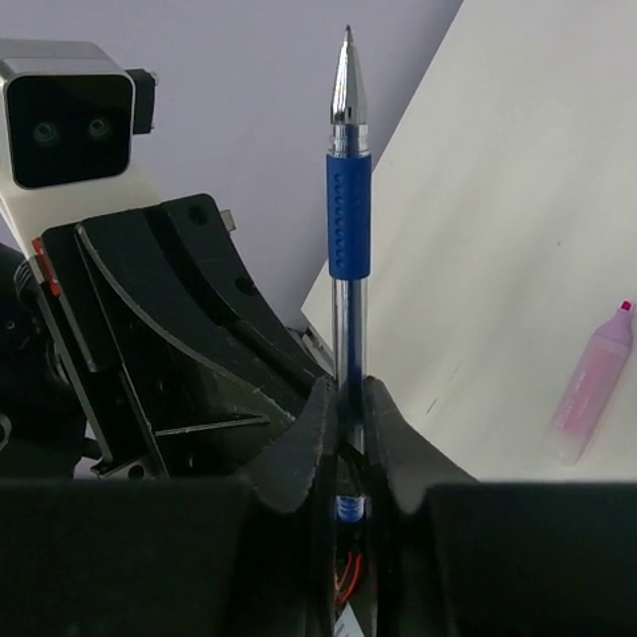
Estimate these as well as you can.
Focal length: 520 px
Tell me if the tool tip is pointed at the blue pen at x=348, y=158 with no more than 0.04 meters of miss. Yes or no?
No
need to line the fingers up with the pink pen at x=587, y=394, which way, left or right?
Right
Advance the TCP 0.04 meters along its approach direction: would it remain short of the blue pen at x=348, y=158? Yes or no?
No
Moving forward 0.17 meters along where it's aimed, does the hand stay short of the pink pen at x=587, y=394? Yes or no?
No
